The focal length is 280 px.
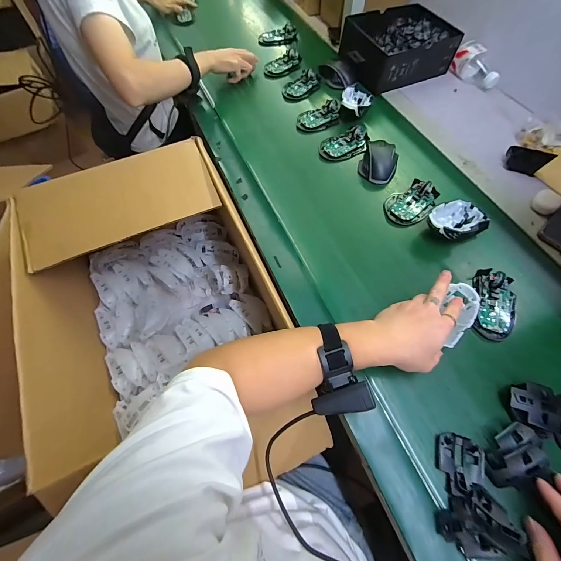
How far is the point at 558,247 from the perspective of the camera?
0.470m

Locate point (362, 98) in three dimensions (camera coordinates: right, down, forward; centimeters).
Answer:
(19.5, -43.3, 66.7)

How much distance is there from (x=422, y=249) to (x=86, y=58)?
2.799ft

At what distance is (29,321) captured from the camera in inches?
17.36

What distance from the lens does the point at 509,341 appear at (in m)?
0.412

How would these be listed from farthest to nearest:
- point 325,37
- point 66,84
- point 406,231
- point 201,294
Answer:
point 66,84
point 325,37
point 201,294
point 406,231

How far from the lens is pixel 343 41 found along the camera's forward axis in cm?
71.8

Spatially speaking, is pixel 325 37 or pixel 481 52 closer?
pixel 481 52

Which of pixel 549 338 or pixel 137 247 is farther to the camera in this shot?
pixel 137 247

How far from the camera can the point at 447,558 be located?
30.6 cm

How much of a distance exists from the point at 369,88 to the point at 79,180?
69.3cm

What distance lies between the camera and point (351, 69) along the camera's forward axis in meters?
0.708

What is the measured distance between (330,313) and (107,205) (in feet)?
1.587

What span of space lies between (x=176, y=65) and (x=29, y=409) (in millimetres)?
682

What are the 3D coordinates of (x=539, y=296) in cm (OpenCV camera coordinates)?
(41.2, 2.4, 44.0)

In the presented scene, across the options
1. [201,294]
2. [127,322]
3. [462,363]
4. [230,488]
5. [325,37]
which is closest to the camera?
[230,488]

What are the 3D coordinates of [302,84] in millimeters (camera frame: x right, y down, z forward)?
(57, -496, 715)

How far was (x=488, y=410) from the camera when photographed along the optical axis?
376mm

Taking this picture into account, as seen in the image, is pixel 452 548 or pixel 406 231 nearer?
pixel 452 548

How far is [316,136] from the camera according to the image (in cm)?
63.4

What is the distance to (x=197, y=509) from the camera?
17.2 centimetres

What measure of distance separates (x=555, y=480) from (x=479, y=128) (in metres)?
0.686

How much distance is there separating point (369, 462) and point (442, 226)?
370 millimetres
